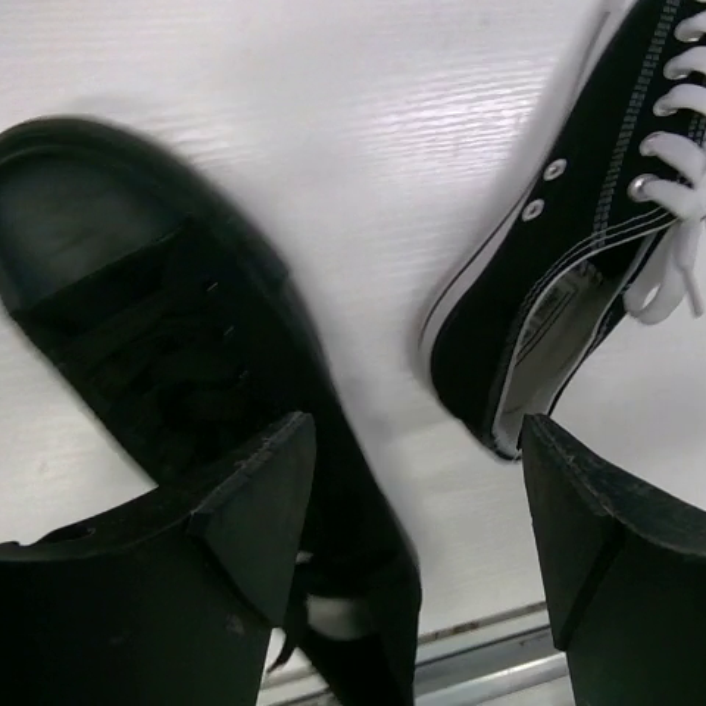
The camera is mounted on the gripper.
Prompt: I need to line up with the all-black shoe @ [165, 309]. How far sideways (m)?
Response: 0.084 m left

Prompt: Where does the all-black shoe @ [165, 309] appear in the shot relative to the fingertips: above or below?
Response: above

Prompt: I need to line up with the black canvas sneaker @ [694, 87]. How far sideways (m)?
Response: 0.094 m right

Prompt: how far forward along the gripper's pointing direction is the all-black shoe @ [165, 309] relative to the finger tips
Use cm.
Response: 5.0 cm

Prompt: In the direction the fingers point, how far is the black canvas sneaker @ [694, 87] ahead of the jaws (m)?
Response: 0.114 m

